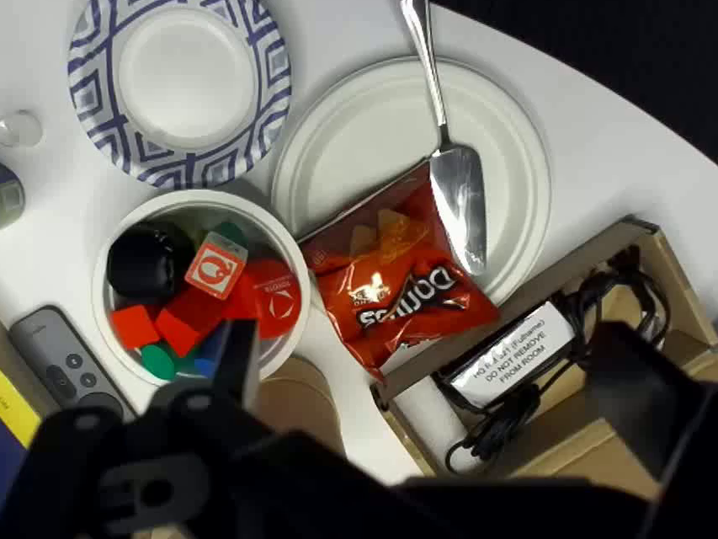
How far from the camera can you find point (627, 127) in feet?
1.677

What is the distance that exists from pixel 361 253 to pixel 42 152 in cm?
24.7

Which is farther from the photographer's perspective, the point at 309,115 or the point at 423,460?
the point at 423,460

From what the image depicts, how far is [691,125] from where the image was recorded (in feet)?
4.312

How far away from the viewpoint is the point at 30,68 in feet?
1.388

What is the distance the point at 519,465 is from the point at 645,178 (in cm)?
25.8

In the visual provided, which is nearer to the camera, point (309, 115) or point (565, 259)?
point (309, 115)

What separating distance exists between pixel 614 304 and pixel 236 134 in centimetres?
34.5

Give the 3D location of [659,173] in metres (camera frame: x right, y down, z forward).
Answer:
(0.243, -0.078, 0.527)

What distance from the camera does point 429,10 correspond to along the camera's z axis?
0.437 metres

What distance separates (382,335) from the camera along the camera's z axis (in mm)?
472

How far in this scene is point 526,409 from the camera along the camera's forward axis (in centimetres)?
51.6

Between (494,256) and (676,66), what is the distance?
38.84 inches

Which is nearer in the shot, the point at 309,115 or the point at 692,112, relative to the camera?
the point at 309,115

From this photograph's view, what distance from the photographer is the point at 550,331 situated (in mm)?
503

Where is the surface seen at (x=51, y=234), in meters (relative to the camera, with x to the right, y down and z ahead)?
(-0.236, -0.027, 0.457)

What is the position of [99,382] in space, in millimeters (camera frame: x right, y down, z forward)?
(-212, 93, 488)

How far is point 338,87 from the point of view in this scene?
450mm

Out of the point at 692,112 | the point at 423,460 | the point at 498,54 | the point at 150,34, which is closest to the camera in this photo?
the point at 150,34

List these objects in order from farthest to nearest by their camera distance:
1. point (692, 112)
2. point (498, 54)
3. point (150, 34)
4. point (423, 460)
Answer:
point (692, 112) → point (423, 460) → point (498, 54) → point (150, 34)

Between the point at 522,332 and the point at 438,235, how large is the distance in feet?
0.345

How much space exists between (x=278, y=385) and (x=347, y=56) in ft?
0.823

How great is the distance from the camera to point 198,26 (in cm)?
43.3
